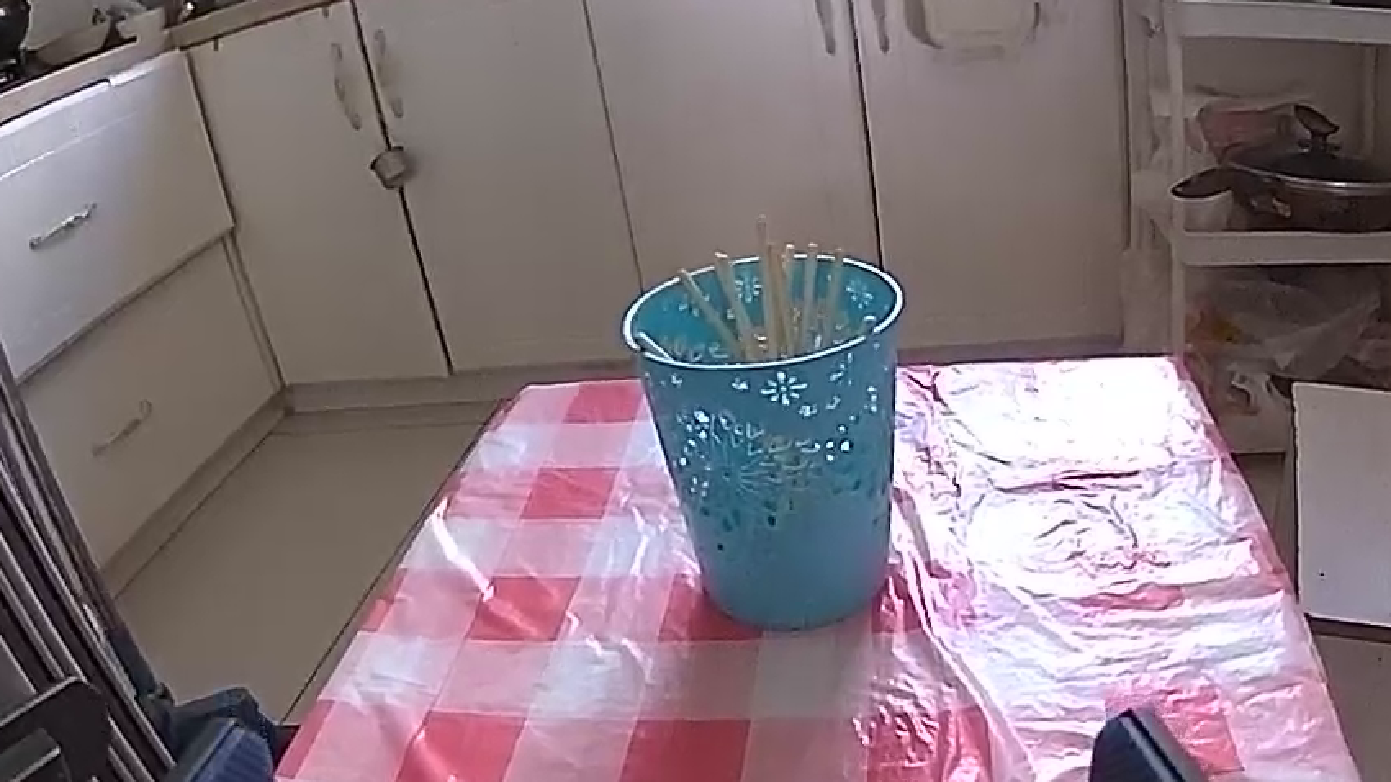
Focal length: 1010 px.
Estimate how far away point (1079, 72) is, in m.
1.219
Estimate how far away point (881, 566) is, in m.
0.510
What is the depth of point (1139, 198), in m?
1.131
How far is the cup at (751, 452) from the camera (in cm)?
46.9
